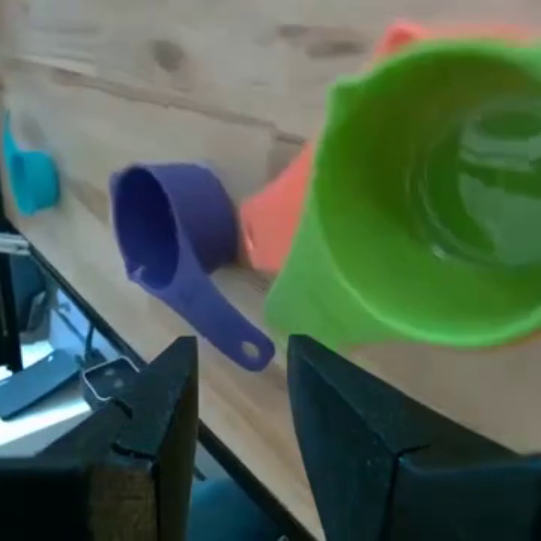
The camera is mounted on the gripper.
- Trimming the picture from its left side, which would disappear sooner: the green measuring cup at pixel (451, 242) or the orange measuring cup at pixel (271, 211)?
= the orange measuring cup
- Moving the green measuring cup at pixel (451, 242) which way, right or left, would make it more off-centre in the picture?
= right
